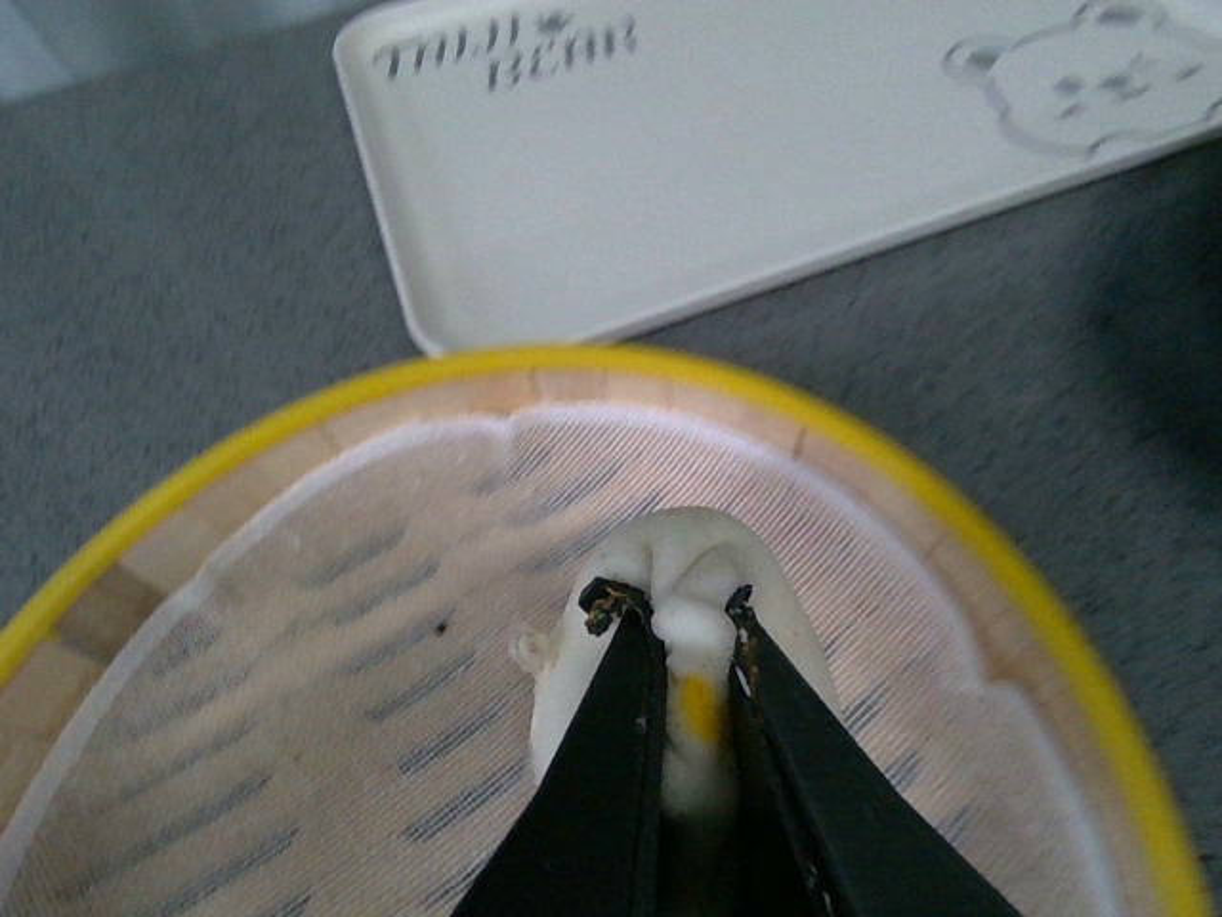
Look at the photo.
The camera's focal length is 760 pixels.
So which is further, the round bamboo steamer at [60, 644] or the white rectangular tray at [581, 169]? The white rectangular tray.
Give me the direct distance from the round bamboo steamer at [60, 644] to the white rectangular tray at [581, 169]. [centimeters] 25.1 centimeters.
